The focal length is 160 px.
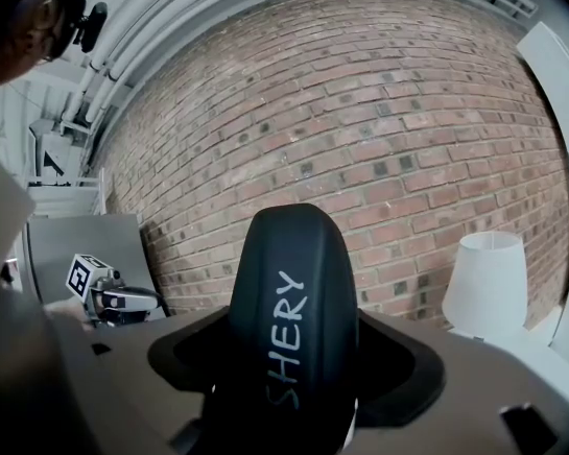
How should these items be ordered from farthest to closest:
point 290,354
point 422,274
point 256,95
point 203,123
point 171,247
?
point 171,247 → point 203,123 → point 256,95 → point 422,274 → point 290,354

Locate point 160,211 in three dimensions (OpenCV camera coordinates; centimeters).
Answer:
(-59.7, -8.1, 65.3)

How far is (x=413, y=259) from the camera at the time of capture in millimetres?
371

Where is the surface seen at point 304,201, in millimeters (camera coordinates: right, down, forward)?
(58, -76, 457)

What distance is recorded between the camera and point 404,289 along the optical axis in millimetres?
383

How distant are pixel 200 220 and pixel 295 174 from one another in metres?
0.399

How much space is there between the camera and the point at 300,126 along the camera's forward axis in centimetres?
44.1

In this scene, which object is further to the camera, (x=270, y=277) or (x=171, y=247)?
(x=171, y=247)

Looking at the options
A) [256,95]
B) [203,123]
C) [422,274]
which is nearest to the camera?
[422,274]

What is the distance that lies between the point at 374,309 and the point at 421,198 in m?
0.364

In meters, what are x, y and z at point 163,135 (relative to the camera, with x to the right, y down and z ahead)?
(-0.614, -0.467, 0.627)

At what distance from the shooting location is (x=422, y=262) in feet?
1.193

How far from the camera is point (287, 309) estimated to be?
68 mm

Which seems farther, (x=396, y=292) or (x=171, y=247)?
(x=171, y=247)

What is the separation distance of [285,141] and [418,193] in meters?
0.424

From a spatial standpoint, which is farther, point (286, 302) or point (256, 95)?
point (256, 95)

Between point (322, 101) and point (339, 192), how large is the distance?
11.84 inches

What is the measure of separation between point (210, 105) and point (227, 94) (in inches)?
3.36

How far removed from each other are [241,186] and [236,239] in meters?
0.181

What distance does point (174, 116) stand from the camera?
0.599m

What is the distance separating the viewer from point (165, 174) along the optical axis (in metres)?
0.627

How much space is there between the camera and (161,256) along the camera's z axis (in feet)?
2.220

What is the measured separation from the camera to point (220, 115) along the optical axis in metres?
0.520
